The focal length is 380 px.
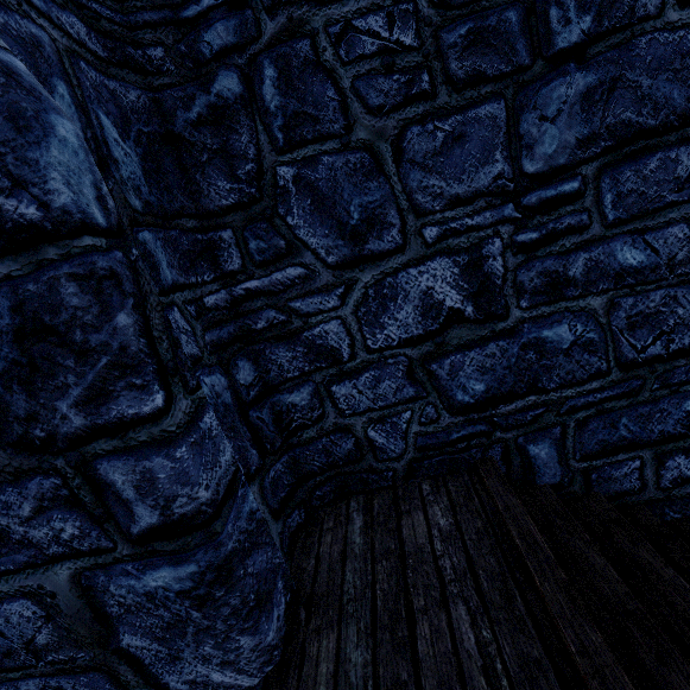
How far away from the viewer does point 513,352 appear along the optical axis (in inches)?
111

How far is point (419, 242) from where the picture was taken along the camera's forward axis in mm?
2677

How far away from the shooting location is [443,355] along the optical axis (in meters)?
2.85

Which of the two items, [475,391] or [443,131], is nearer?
[443,131]

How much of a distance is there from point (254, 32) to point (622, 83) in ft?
7.58

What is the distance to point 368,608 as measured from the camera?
1.99 metres

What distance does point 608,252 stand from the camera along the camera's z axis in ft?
8.58

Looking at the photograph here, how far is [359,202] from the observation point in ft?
8.66

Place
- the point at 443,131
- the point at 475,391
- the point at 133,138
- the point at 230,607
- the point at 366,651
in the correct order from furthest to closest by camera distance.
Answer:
1. the point at 475,391
2. the point at 443,131
3. the point at 133,138
4. the point at 366,651
5. the point at 230,607

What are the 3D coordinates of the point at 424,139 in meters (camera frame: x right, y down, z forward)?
(0.52, -1.34, 2.53)

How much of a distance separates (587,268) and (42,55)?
3245mm

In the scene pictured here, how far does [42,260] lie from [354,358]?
2001 millimetres

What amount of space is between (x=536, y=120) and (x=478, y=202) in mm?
584

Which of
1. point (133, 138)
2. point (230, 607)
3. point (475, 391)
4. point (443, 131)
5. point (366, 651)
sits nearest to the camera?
point (230, 607)

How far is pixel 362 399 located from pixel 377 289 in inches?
34.0

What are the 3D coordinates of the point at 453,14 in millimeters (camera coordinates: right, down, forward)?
(656, -1995, 2361)

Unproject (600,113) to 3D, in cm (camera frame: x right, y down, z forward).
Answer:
(162, -146, 243)

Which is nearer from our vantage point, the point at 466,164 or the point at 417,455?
the point at 466,164

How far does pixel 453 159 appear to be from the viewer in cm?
254

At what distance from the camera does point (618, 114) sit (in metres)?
2.42

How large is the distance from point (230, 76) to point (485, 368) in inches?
104

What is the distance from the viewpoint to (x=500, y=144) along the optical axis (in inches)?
98.6

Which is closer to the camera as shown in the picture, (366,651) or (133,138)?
(366,651)
